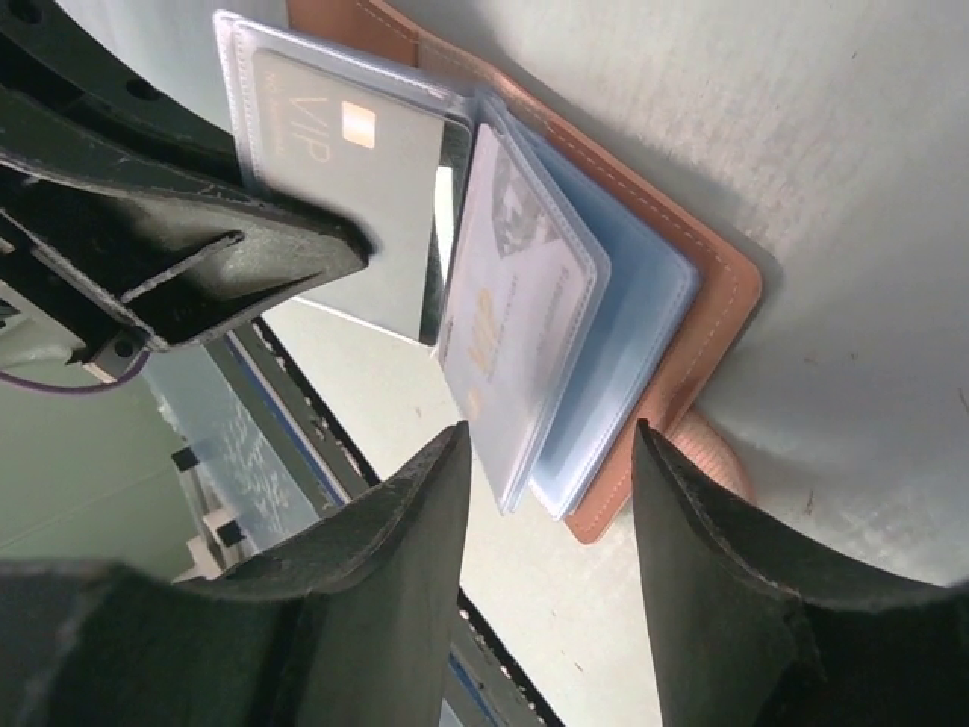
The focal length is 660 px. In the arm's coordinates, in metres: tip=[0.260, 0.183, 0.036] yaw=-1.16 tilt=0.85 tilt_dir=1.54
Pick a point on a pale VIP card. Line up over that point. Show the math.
Pale VIP card: at (521, 287)
Spot straight below the gripper: (593, 411)
Offset right in the image ~ -0.017 m
Offset up in the image ~ 0.030 m
Image right, in the arm's axes = (cos(yaw), sin(yaw)) = (cos(-1.16), sin(-1.16)) = (0.399, -0.917)
Image up, in the arm's axes = (-sin(yaw), cos(yaw)) = (0.917, 0.399)
Move = offset right * image right + offset up * image up = -0.017 * (0.399, -0.917) + 0.030 * (0.917, 0.399) = (0.021, 0.028) m
New position = tip + move = (0.260, 0.183) + (0.021, 0.028) = (0.281, 0.211) m
Length of the move = sqrt(0.021**2 + 0.028**2) = 0.035 m
Already lined up (within 0.02 m)? 0.035 >= 0.02, so no
